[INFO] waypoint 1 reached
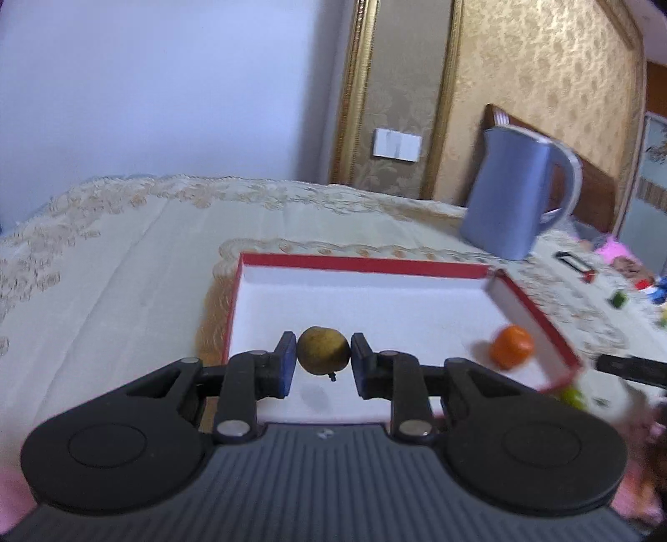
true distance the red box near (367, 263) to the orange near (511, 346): 17.2 cm.
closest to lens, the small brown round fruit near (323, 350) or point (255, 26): The small brown round fruit near (323, 350).
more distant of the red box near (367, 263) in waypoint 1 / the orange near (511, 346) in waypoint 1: The red box.
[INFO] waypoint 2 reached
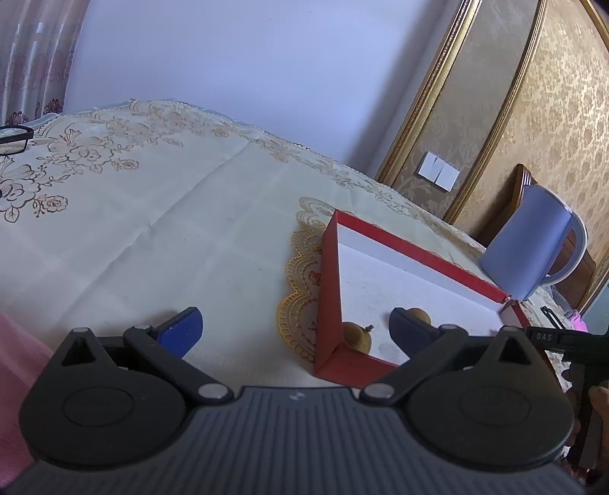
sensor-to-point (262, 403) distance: 5.7 cm.
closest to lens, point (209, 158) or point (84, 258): Point (84, 258).
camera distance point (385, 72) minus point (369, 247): 49.7 cm.
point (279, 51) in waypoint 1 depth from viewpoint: 76.6 cm.
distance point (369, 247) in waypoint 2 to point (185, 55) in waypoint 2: 86.2 cm.
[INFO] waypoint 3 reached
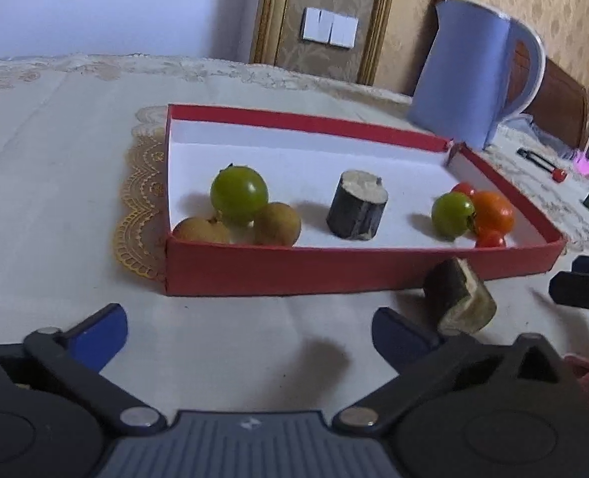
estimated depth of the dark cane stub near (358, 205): 22.7 cm.
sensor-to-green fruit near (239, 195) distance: 21.0 cm.
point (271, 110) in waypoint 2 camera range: 85.9 cm.
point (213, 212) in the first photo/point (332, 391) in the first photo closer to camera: Point (332, 391) in the first photo.
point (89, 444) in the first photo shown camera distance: 4.3 cm.
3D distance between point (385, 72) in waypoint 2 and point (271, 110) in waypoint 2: 41.3 cm.
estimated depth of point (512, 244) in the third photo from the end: 48.2 cm.
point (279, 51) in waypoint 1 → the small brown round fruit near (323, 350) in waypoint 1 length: 93.3 cm.
